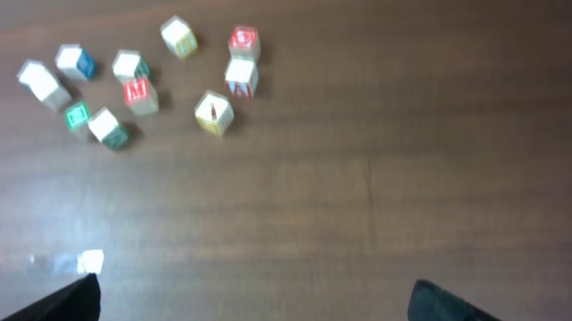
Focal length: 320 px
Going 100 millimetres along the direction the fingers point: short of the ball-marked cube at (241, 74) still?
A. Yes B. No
A. Yes
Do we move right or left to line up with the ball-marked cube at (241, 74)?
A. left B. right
A. left
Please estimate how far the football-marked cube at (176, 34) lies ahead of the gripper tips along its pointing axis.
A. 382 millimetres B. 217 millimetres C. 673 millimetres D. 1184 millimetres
A. 382 millimetres
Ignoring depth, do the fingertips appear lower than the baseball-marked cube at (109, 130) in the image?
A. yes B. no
A. yes
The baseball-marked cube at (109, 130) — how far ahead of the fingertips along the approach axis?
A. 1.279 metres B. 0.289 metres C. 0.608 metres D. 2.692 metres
B. 0.289 metres
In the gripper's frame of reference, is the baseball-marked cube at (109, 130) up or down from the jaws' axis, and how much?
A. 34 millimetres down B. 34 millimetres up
A. 34 millimetres down
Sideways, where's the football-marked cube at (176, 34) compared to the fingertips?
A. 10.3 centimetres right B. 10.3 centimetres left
B. 10.3 centimetres left
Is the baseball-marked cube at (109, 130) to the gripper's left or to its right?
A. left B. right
A. left
